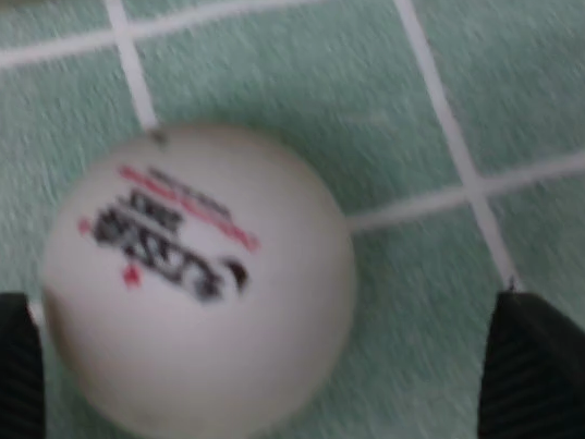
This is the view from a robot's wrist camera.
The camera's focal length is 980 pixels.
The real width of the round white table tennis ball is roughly 3.8 cm.
